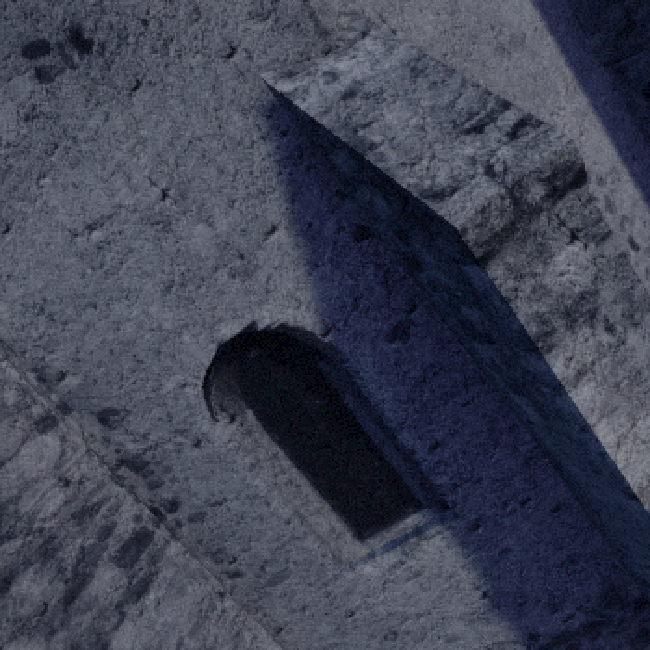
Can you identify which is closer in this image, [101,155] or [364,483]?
[101,155]

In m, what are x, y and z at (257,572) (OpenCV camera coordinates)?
(-0.46, 1.83, 4.66)

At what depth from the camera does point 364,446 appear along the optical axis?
4.23 metres

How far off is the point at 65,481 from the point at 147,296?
52.0 inches

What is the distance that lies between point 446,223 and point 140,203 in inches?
80.9

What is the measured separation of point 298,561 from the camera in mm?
4559

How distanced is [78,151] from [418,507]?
3.21 metres

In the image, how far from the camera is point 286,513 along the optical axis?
4415 millimetres

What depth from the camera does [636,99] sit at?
4619mm

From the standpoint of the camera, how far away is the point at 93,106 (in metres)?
3.58

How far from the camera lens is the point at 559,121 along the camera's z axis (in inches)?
163

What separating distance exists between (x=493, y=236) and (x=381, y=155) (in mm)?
682

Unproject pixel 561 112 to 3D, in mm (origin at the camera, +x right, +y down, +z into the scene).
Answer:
(1794, -1607, 4182)

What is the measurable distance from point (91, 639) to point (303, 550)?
1.37m

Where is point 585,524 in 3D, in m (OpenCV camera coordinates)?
(1.85, 1.41, 4.02)

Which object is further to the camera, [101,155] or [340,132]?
[101,155]

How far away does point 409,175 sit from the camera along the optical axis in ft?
8.71

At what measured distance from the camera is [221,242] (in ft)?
12.3

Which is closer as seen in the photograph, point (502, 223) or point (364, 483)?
point (502, 223)

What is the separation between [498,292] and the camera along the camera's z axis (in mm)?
2607

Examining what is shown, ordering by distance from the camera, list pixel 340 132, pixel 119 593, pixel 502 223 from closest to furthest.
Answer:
1. pixel 502 223
2. pixel 340 132
3. pixel 119 593

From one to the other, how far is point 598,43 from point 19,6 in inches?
161

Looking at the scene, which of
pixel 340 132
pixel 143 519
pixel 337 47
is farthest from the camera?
pixel 143 519
